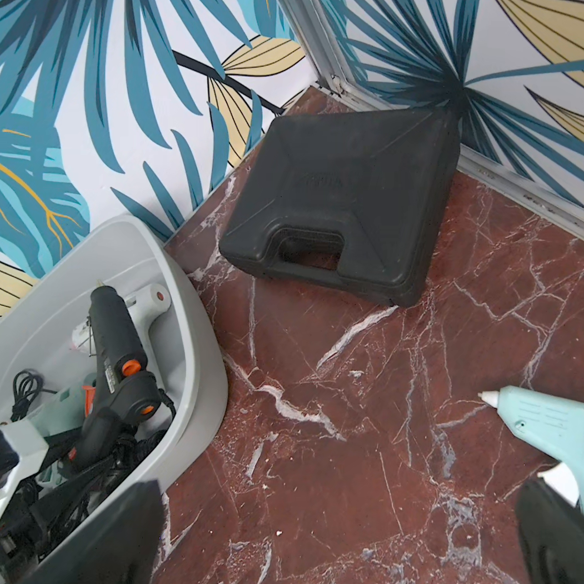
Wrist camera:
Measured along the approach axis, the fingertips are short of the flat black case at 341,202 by 0.31 m.
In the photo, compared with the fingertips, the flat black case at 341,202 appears higher.
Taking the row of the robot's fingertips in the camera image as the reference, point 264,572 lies below it.
